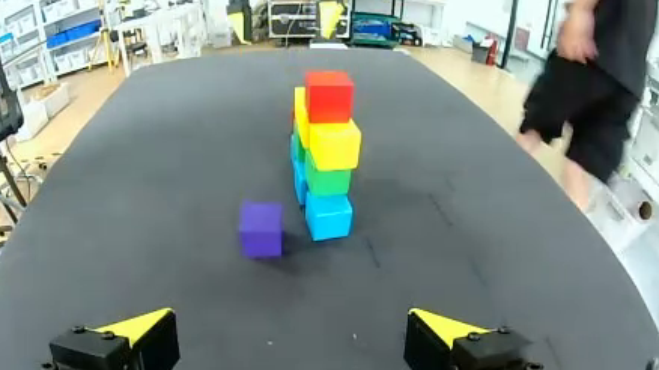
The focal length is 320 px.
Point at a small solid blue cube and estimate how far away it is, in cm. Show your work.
Location: (328, 212)
Endpoints: (329, 196), (329, 238)
Apparent size = 238 - 196 = 42 px
True size ≈ 3.4 cm
Depth = focal length * true size / apparent size = 320 * 3.4 / 42 = 25.9 cm
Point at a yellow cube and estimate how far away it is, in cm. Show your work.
Location: (334, 142)
Endpoints: (309, 148), (360, 144)
Apparent size = sqrt((360 - 309)^2 + (148 - 144)^2) = 51 px
True size ≈ 3.6 cm
Depth = focal length * true size / apparent size = 320 * 3.6 / 51 = 22.6 cm
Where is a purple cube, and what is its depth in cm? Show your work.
Location: (261, 220)
Endpoints: (261, 203), (261, 256)
Apparent size = 256 - 203 = 53 px
True size ≈ 4.0 cm
Depth = focal length * true size / apparent size = 320 * 4.0 / 53 = 24.2 cm
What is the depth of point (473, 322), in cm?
19.6
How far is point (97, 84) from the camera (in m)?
2.83
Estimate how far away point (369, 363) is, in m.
0.18
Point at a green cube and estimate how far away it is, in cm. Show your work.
Location: (321, 182)
Endpoints: (306, 172), (351, 172)
Apparent size = 351 - 306 = 45 px
True size ≈ 3.4 cm
Depth = focal length * true size / apparent size = 320 * 3.4 / 45 = 24.2 cm
